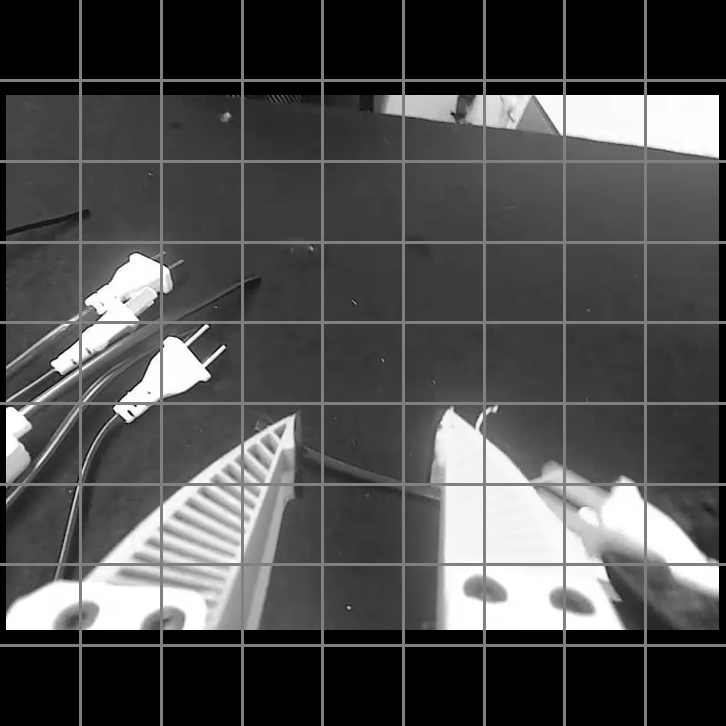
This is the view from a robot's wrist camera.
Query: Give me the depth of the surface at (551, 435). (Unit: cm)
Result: Looks like 25.5 cm.
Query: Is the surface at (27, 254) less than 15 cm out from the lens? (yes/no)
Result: no
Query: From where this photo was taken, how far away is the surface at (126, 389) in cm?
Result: Roughly 22.4 cm from the viewpoint.
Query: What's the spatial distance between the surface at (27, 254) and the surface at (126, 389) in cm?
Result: My estimate is 10.7 cm.
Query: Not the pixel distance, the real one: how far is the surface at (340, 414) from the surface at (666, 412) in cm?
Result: Around 18.1 cm, point to point.
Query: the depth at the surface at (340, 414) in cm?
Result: I'd say 24.0 cm.
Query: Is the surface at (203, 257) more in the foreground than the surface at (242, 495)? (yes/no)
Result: no
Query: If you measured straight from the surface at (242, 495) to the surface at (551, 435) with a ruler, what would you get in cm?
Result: 20.0 cm or so.
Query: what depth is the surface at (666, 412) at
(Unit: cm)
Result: It's about 27.8 cm away.
